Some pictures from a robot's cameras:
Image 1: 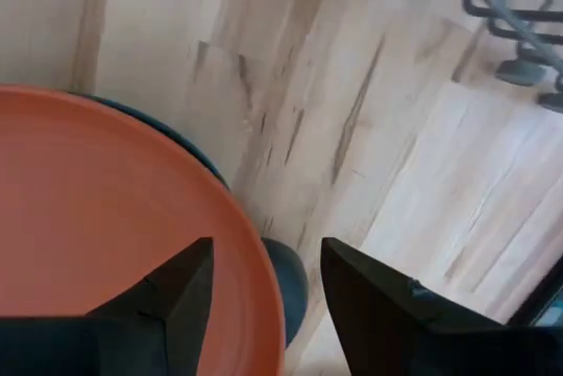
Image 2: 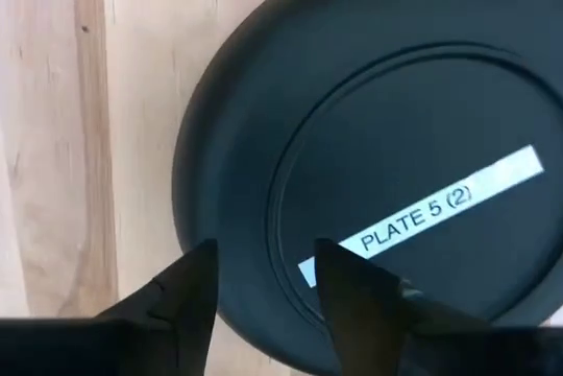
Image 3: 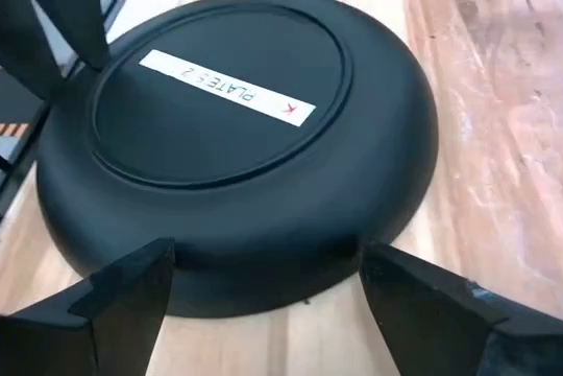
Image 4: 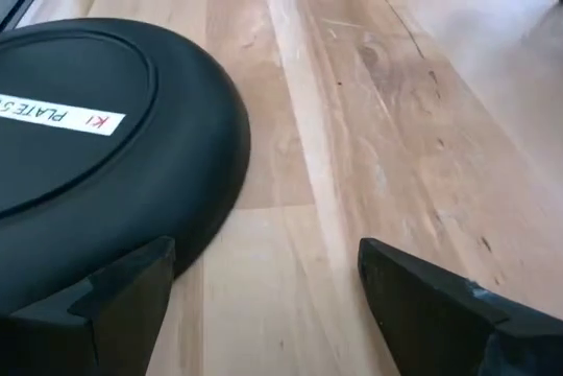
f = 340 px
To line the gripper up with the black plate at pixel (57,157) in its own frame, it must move 2.6 centimetres up.
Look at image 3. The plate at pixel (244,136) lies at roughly 12.6 centimetres from the camera.
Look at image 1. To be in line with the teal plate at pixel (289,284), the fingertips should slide 2.2 centimetres right.
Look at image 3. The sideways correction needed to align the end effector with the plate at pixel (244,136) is 0.7 centimetres left.
